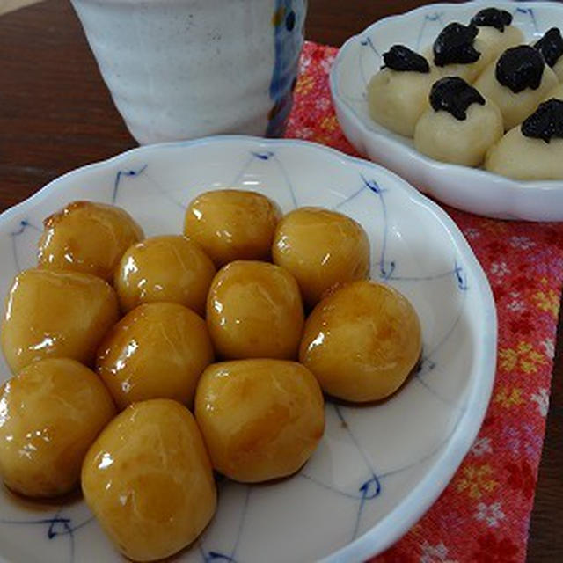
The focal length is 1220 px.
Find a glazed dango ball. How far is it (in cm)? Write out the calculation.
Location: (150, 480)
Edges: (149, 401), (152, 559)
Size in the image = sqrt((152 - 149)^2 + (559 - 401)^2) = 158 px
Real size ≈ 3.8 cm
Distance from the camera = focal length * real size / size in the image = 1220 * 3.8 / 158 = 29.3 cm
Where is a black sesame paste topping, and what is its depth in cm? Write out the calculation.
Location: (454, 97)
Edges: (430, 91), (484, 102)
Size in the image = sqrt((484 - 430)^2 + (102 - 91)^2) = 55 px
Real size ≈ 1.8 cm
Distance from the camera = focal length * real size / size in the image = 1220 * 1.8 / 55 = 39.9 cm
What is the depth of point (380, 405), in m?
0.32
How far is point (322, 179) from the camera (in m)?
0.38
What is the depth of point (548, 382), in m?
0.34
